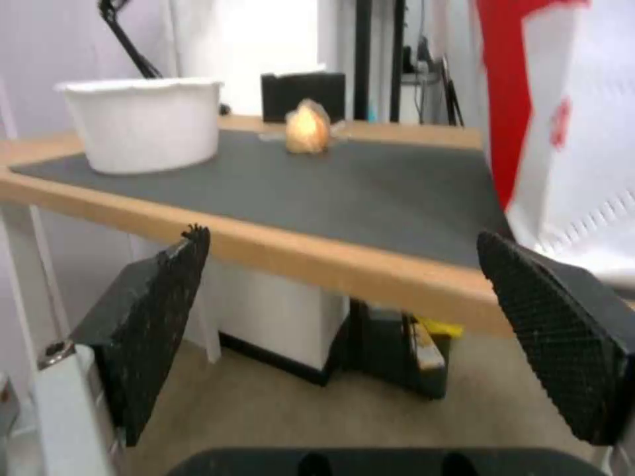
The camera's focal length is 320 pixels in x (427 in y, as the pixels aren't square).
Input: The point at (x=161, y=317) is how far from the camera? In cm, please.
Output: ~9.2 centimetres
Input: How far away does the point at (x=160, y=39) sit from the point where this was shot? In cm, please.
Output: ~109.0 centimetres
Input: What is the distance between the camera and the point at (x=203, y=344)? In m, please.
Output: ~1.452 metres
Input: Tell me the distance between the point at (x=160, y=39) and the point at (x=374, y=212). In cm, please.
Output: ~106.7 centimetres
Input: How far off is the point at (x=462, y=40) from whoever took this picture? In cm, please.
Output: ~265.0 centimetres
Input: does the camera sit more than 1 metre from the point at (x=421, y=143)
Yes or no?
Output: no
